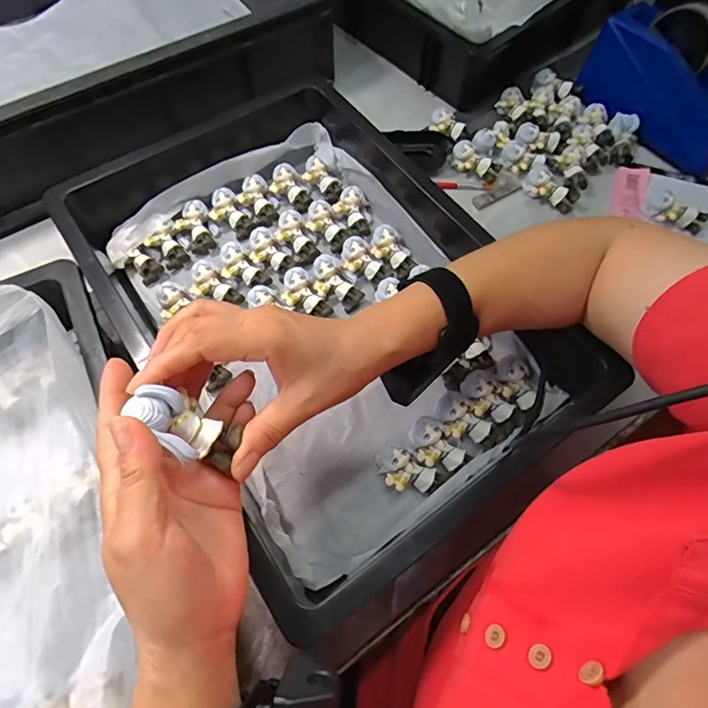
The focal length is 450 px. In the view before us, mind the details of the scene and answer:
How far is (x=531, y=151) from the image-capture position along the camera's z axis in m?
0.520

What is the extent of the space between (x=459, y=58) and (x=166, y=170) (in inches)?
14.12

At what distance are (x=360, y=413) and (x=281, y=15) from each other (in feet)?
1.439

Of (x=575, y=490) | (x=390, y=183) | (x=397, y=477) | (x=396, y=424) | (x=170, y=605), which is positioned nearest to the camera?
(x=170, y=605)

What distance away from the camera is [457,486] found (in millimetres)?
366

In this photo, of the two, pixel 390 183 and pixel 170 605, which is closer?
pixel 170 605

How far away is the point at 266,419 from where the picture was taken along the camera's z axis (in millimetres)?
257

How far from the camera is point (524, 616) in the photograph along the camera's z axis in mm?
243

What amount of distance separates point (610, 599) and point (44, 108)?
1.918 ft

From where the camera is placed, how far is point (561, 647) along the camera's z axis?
0.222 m

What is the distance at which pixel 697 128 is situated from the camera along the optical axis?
46.3 centimetres

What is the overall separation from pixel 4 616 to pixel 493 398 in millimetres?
406

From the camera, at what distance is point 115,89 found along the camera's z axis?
18.03 inches

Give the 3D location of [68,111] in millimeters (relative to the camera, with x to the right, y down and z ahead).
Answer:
(-280, -238, 445)

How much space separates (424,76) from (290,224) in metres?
0.277

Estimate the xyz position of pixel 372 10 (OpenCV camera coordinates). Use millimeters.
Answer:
(23, -427, 564)

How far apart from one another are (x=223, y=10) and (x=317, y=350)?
62.1 cm

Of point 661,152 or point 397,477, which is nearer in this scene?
point 397,477

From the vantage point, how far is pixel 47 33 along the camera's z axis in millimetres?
611

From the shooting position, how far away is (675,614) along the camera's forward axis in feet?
0.614

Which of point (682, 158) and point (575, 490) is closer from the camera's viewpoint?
point (575, 490)

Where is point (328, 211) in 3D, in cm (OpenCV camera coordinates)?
(-2.8, -15.5, 49.5)

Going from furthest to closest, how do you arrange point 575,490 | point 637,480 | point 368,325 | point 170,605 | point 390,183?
point 390,183, point 368,325, point 575,490, point 637,480, point 170,605
